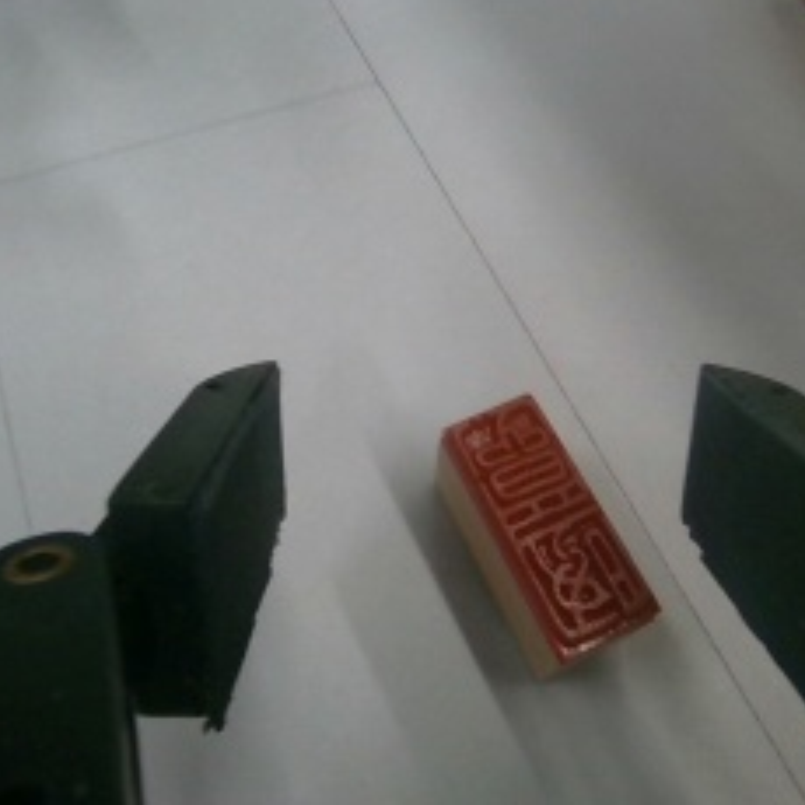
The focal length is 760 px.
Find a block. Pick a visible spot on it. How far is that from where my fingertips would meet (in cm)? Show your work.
Where the fingertips would meet: pixel (479, 428), depth ≈ 11.2 cm
Block: pixel (572, 593), depth ≈ 9.9 cm
Ahead = object depth − fingertip depth = 9.9 − 11.2 = -1.3 cm
Right of the fingertips ≈ 1.1 cm
Down from the fingertips ≈ 2.1 cm
Straight-line distance = √(ahead² + right² + down²) = √((-1.3)² + 1.1² + 2.1²) = 2.7 cm
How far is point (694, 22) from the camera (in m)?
0.192
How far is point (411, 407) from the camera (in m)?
0.137
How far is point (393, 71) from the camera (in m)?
0.178
